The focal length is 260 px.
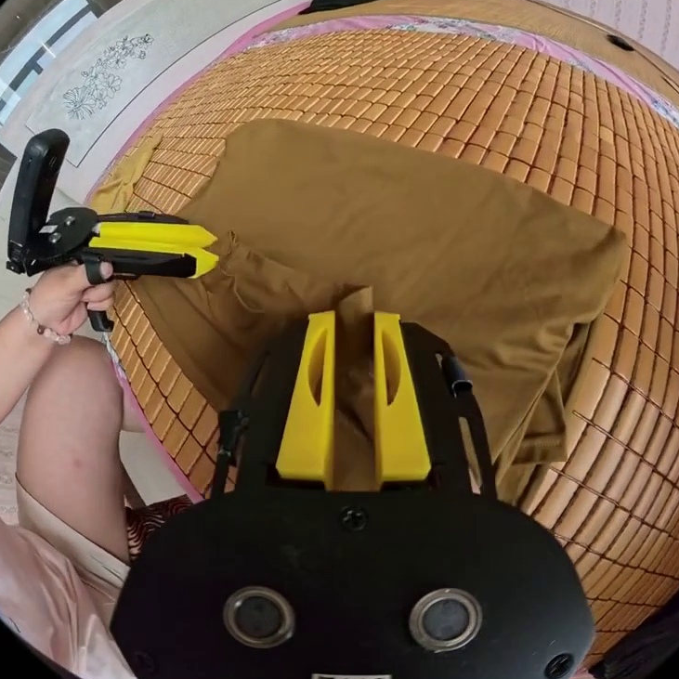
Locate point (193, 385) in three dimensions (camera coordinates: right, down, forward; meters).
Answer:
(-0.142, 0.047, 0.232)

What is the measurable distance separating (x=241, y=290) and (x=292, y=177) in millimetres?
138

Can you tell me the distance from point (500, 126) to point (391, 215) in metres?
0.20

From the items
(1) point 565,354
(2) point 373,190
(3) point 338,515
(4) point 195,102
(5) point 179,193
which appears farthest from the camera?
(4) point 195,102

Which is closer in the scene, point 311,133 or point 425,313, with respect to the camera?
point 425,313

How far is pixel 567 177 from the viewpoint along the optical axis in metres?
0.16

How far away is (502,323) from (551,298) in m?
0.04

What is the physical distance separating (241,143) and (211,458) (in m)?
0.39

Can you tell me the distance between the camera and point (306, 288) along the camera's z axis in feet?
0.66

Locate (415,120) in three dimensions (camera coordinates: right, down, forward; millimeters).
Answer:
(89, -261, 233)

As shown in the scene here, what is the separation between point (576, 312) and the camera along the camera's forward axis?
128 millimetres

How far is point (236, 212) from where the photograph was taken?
258 millimetres

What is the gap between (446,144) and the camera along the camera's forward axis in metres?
0.21

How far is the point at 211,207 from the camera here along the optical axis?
0.28m

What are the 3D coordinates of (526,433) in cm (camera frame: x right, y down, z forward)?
(11.7, 6.3, 13.4)

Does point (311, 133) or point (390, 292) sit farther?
point (311, 133)

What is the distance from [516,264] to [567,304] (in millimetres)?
47

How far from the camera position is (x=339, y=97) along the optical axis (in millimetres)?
280

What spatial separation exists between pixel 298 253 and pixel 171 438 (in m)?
0.23

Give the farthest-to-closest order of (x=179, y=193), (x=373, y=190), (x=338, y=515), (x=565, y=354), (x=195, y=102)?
(x=195, y=102)
(x=179, y=193)
(x=373, y=190)
(x=565, y=354)
(x=338, y=515)

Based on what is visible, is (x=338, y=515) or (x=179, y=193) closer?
(x=338, y=515)

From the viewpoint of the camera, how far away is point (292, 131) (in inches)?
10.43

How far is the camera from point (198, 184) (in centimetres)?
31.7
